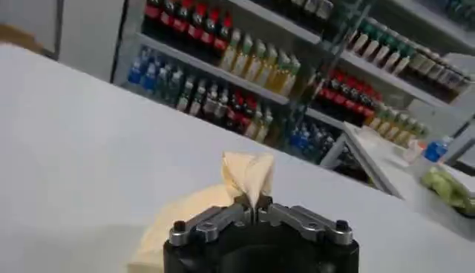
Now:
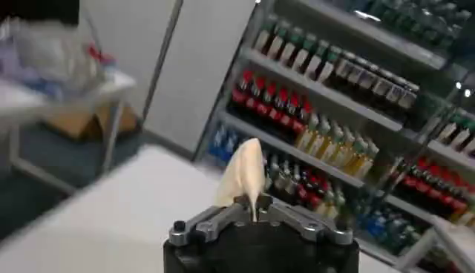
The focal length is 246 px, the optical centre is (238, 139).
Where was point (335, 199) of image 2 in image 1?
[264, 118]
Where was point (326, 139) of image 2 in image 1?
[250, 56]
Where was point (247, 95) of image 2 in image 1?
[161, 10]
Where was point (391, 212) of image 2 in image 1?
[315, 127]
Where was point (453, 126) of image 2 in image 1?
[366, 36]
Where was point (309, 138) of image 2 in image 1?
[233, 56]
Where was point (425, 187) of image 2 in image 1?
[342, 99]
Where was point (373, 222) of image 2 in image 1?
[299, 137]
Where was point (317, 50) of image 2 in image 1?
out of view
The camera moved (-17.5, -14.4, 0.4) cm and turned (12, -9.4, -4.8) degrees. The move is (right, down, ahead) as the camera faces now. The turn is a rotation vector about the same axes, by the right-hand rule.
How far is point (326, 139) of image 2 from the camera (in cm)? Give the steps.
In image 1: (250, 56)
Lens distortion: small
With the camera's turn undone = (250, 56) rotated by (-12, 9.4, 4.8) degrees = (294, 112)
Parallax in x = 294 - 326 = -32 px
Pixels from centre = 294 - 238 = 56 px
Depth = (focal length * move right - pixels from centre * move ahead) / parallax = (246 * (-17.5) - 56 * 0.4) / (-32) = (-4305 - 22.4) / (-32) = -4327.4 / (-32) = 135.2 cm
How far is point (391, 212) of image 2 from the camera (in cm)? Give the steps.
In image 1: (315, 127)
Lens distortion: small
With the camera's turn undone = (315, 127) rotated by (-12, 9.4, 4.8) degrees = (362, 189)
Parallax in x = 362 - 391 = -29 px
Pixels from centre = 362 - 238 = 124 px
Depth = (focal length * move right - pixels from centre * move ahead) / parallax = (246 * (-17.5) - 124 * 0.4) / (-29) = (-4305 - 49.6) / (-29) = -4354.6 / (-29) = 150.2 cm
